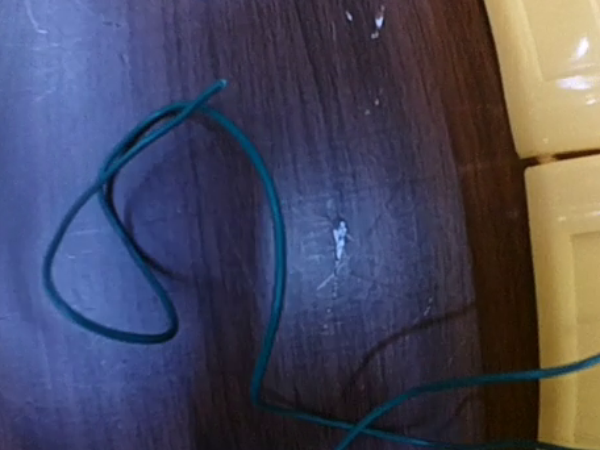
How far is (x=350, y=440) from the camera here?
11.2cm

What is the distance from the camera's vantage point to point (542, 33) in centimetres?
8.1

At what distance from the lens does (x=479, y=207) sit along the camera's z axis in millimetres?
116

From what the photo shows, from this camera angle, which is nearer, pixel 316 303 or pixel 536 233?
pixel 536 233

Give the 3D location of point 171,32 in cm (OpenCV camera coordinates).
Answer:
(-3.4, -5.2, 10.8)

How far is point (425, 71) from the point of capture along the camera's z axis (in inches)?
4.54

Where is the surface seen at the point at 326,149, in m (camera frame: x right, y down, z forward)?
(0.007, -0.019, 0.112)

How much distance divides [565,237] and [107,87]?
11.5cm

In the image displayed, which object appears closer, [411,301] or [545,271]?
[545,271]

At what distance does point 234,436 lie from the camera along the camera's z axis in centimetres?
10.8

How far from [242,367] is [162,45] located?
87mm

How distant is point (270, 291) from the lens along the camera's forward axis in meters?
0.110

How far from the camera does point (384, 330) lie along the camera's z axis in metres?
0.113

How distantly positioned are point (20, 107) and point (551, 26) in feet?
0.438

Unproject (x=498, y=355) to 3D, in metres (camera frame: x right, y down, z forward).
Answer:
(0.057, 0.037, 0.117)

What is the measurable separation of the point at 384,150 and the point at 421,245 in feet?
0.087

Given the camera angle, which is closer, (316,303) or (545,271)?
(545,271)

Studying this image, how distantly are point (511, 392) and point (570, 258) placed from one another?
5.5cm

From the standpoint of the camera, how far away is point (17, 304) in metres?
0.103

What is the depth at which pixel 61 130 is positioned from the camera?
10.5 cm

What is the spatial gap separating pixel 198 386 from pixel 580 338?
0.304 feet
